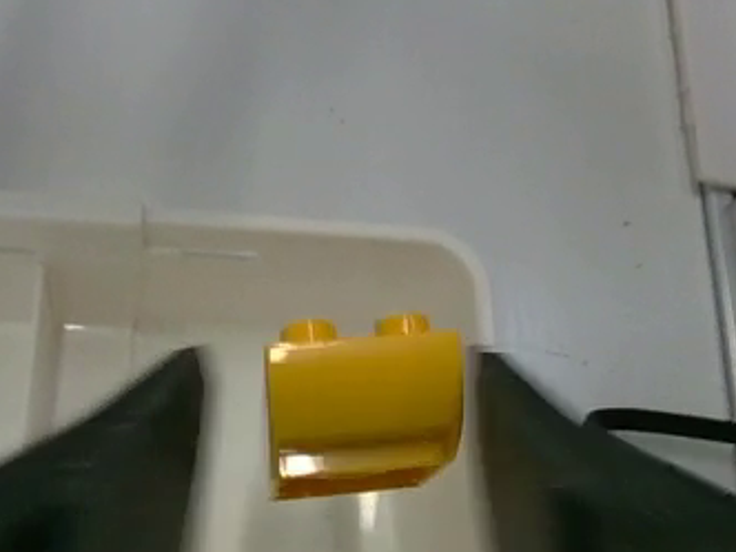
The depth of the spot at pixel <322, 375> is 13.1 cm.
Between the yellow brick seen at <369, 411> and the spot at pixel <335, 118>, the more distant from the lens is the spot at pixel <335, 118>.
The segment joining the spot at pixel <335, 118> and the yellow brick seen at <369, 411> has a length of 18.8 cm.
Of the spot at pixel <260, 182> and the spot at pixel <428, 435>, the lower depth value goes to the spot at pixel <428, 435>.
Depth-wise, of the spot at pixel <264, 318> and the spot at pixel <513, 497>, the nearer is the spot at pixel <513, 497>.
